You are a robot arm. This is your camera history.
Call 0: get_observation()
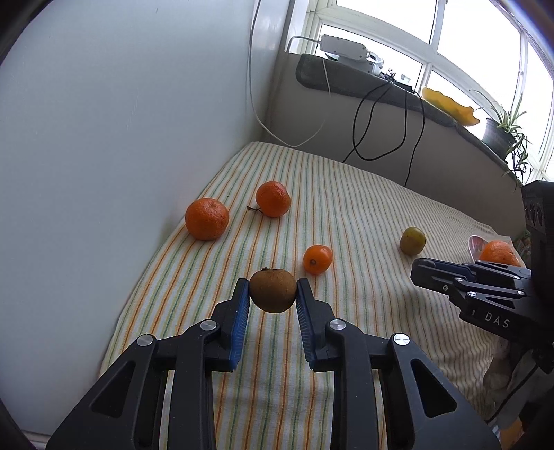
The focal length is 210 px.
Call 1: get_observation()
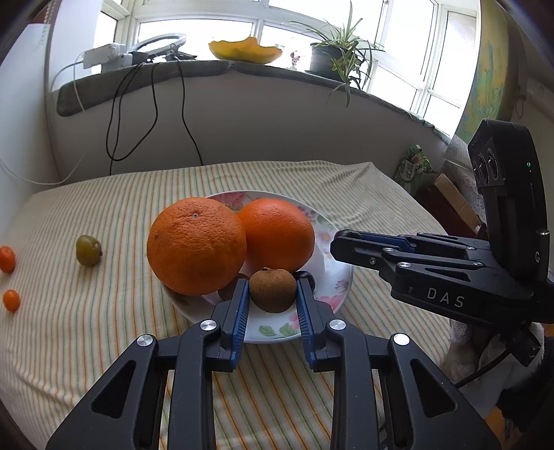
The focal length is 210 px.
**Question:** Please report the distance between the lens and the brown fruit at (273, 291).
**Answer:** 10.7 centimeters

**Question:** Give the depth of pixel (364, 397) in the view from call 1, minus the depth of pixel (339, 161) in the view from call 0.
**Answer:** -43.0 centimeters

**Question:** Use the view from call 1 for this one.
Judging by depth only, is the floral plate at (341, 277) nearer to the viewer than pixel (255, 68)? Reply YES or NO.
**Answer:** YES

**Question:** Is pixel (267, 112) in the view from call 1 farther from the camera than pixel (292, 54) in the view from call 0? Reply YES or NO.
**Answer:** YES

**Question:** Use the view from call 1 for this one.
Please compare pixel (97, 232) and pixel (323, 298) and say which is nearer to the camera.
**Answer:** Pixel (323, 298)

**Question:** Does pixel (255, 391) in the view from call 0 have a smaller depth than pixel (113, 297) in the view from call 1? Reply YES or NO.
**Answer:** YES

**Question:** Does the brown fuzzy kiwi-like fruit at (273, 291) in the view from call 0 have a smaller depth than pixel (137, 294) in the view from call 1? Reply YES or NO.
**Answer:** YES

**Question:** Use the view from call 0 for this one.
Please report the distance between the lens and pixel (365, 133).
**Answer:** 42.4 centimeters

